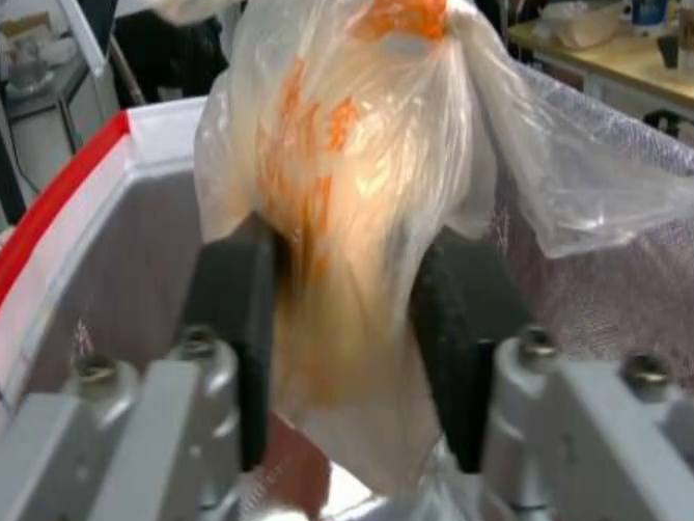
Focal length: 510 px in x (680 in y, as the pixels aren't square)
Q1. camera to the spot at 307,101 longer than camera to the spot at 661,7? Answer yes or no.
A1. No.

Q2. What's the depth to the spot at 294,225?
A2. Approx. 115 millimetres.

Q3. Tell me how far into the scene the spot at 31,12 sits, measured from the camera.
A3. Approx. 2049 millimetres.

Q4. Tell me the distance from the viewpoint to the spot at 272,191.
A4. Approx. 117 millimetres.

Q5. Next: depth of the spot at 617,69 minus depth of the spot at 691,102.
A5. Approx. 148 millimetres.

